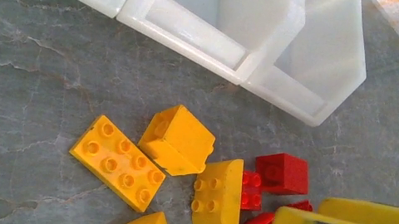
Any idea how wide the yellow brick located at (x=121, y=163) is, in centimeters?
3.2 centimeters
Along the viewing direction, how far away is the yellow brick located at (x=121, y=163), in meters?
0.215 meters
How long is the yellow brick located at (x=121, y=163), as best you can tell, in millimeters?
64 millimeters
